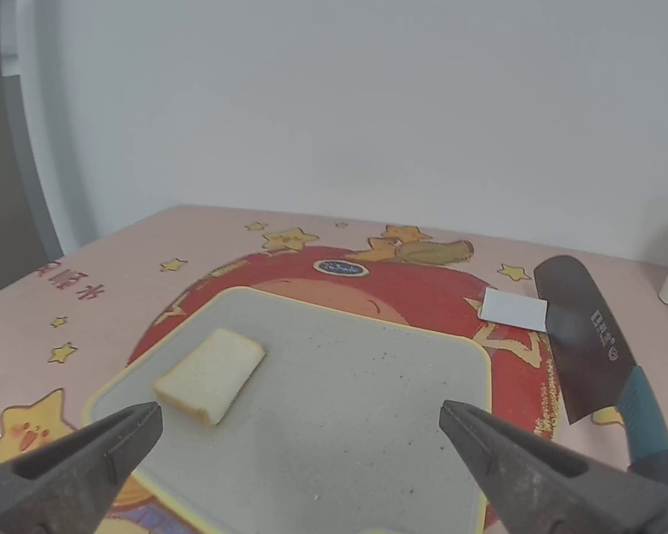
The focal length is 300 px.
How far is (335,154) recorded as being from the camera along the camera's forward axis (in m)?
0.473

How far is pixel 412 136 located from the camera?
0.423m

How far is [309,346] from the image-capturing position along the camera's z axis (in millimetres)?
226

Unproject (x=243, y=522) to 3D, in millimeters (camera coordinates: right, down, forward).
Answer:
(-41, 126, 114)

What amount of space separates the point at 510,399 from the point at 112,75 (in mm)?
916

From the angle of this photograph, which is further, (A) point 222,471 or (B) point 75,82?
(B) point 75,82

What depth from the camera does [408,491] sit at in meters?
0.131

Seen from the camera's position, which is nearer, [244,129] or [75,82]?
[244,129]

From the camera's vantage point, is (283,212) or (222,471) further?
(283,212)

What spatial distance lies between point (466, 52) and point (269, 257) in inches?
15.48

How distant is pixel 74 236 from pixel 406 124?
1177 mm

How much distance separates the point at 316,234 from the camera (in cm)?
42.5

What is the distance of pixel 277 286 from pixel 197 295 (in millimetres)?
84

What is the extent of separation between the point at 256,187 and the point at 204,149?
0.141 m

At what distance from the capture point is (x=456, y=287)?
0.976 ft

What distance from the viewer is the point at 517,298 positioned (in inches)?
9.61

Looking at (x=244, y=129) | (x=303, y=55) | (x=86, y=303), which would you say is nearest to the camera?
(x=86, y=303)

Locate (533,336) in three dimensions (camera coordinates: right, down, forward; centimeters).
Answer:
(17.3, 6.0, 22.9)

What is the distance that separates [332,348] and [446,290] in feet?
0.460

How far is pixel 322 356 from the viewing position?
216 millimetres

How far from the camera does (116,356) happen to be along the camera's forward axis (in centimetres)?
20.4

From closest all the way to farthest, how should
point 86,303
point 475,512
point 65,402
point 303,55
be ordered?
point 475,512 < point 65,402 < point 86,303 < point 303,55

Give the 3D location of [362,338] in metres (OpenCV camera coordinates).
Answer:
(0.023, 0.057, 0.234)
